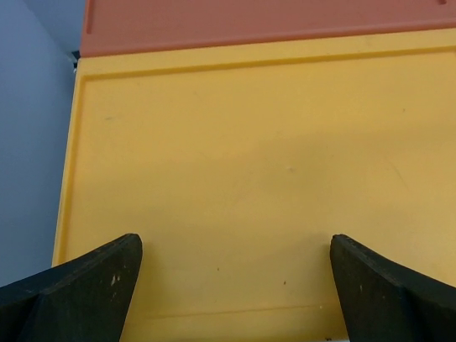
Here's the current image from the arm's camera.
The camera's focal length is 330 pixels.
**Question:** Need depth of the orange tier at [271, 17] from the camera.
**Answer:** 19.9 cm

**Question:** aim check on the orange tier at [271, 17], tolerance 2 cm
True or false?
**Answer:** false

**Question:** how far do I still have to push forward to be even with the yellow tier at [271, 193]
**Answer:** 2.7 cm

**Question:** Relative to my gripper, is the yellow tier at [271, 193] on the left or the right?
**Answer:** right

